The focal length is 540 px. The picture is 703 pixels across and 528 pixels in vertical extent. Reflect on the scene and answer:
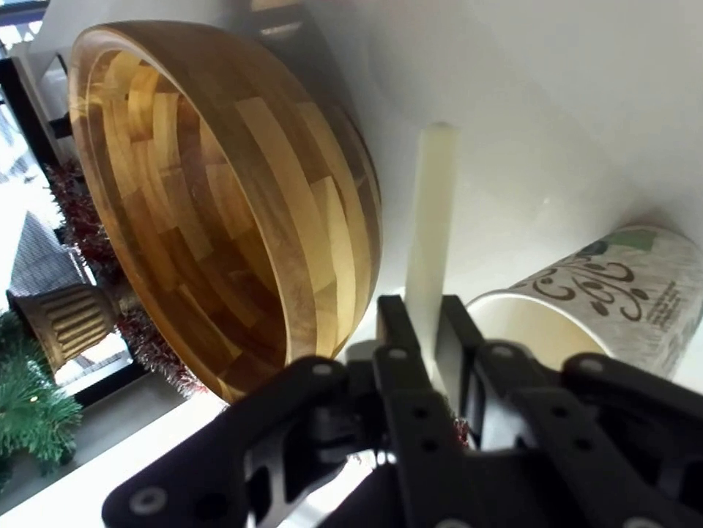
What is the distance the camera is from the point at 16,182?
959 mm

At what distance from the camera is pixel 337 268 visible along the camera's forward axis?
325mm

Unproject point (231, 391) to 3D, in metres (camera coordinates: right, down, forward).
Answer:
(-0.101, 0.107, 0.444)

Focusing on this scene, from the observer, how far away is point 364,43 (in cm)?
37.2

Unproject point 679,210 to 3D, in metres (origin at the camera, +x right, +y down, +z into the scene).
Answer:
(0.161, -0.026, 0.274)

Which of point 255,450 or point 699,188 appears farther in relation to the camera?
point 699,188

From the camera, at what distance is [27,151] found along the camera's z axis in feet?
3.110

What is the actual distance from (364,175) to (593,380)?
25.5 cm

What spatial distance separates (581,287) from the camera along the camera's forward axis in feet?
0.728

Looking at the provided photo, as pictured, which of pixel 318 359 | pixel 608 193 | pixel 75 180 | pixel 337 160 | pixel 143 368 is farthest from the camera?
pixel 143 368

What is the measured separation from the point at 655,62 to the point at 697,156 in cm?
4.8

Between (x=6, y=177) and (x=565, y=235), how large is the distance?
39.10 inches

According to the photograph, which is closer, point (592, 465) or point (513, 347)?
point (592, 465)

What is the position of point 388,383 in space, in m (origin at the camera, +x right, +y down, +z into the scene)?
(0.008, 0.026, 0.115)

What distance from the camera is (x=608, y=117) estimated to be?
10.97 inches

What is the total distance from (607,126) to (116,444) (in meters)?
0.833

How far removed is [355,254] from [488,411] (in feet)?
0.728

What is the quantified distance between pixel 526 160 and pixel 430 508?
28.1 cm

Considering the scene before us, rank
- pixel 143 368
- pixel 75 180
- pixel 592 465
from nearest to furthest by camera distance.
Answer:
pixel 592 465, pixel 75 180, pixel 143 368

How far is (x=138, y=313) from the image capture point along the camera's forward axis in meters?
0.912

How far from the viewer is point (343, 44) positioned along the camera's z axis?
385 mm

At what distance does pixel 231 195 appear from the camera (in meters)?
0.543
